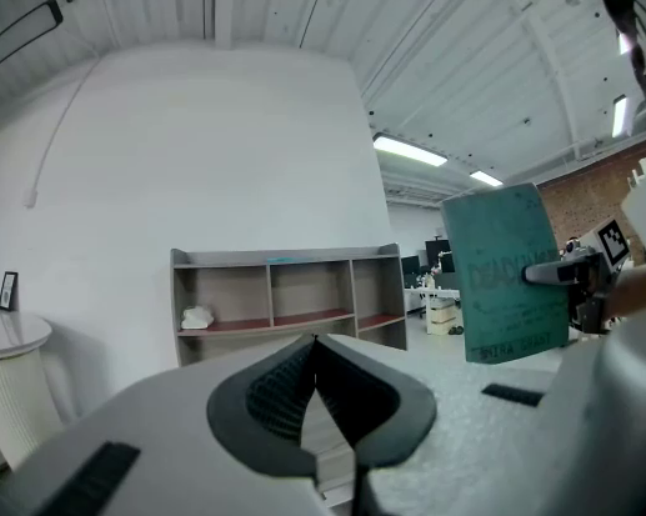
Distance (the spot at [173, 90], the spot at [434, 299]) (centimeters) ... 388.3
lens-to-spot at [399, 186] distance (centimeters) ... 371.3
closest between the spot at [362, 181] and the spot at [171, 341] ... spot at [171, 341]
distance camera to the spot at [173, 90] (centimeters) ... 59.5
the spot at [434, 299] depth estimate (centimeters) ... 294.4
